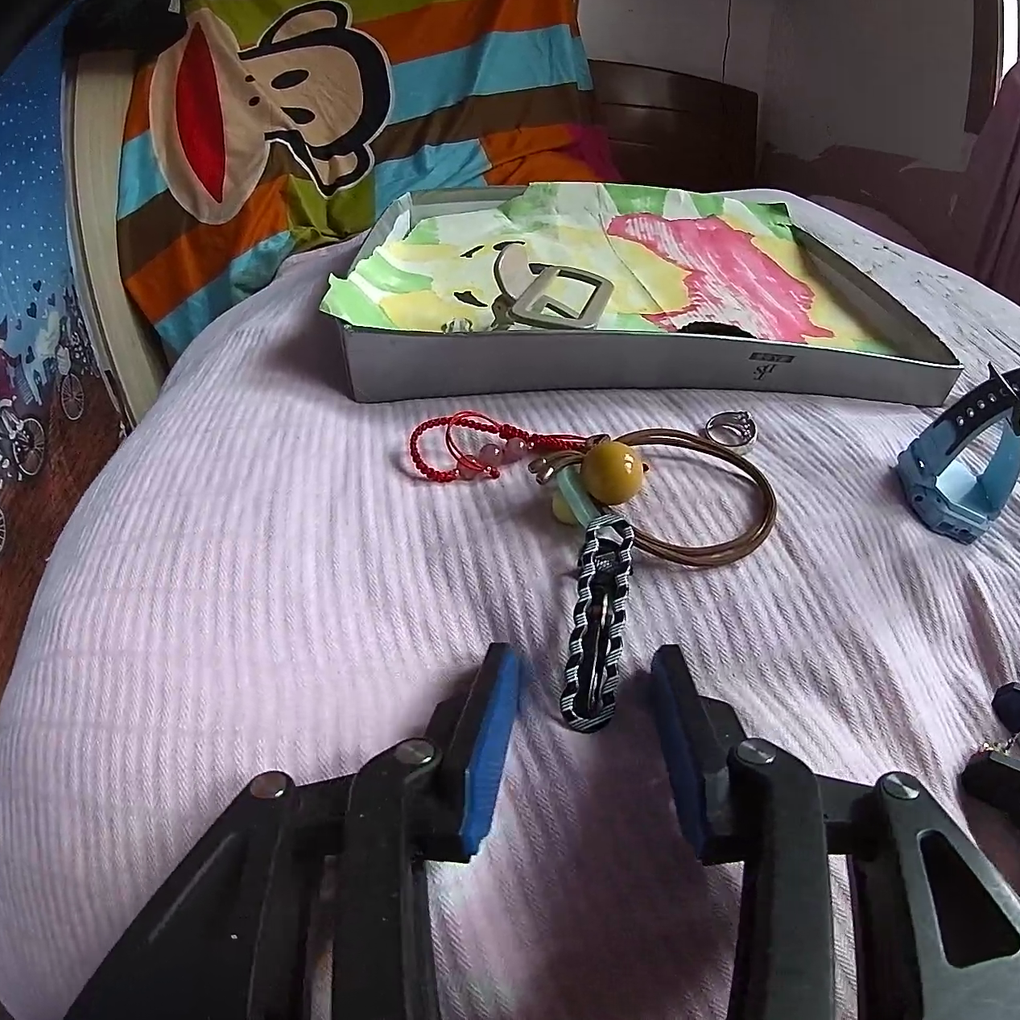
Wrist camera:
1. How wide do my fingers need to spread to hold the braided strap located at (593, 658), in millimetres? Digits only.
12
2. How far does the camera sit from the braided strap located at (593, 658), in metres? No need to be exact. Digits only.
0.11
